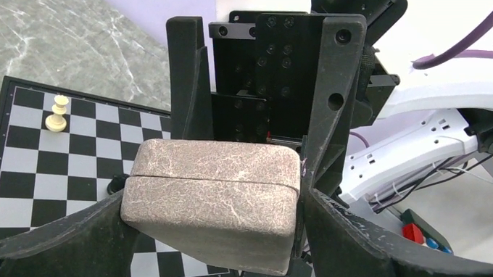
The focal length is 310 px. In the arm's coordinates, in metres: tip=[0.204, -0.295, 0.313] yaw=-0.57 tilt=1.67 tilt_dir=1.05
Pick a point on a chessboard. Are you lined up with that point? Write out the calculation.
Chessboard: at (17, 183)
Spot straight below the gripper: below the picture
Offset right in the picture: about -0.133 m
Offset up in the picture: about 0.141 m
Picture right, in the arm's axes = (cos(yaw), sin(yaw)) = (cos(-0.57), sin(-0.57)) = (0.842, -0.540)
Picture up, in the arm's axes = (-sin(yaw), cos(yaw)) = (0.540, 0.842)
Move = offset right * picture right + offset up * picture up = -0.133 * (0.842, -0.540) + 0.141 * (0.540, 0.842) = (-0.036, 0.191) m
Target = tip + move = (0.204, -0.295) + (-0.036, 0.191) = (0.168, -0.104) m
Length of the move = sqrt((-0.036)^2 + 0.191^2) = 0.194 m
Lined up (within 0.02 m)? 0.194 >= 0.02, so no
